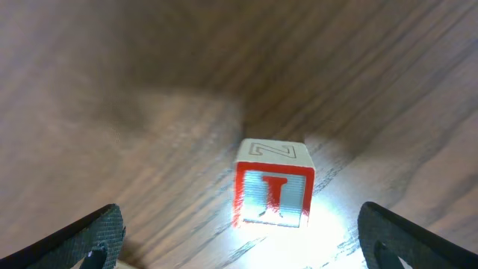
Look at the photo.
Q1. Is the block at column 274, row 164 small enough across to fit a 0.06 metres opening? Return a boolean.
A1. True

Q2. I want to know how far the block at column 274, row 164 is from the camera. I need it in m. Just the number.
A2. 0.089

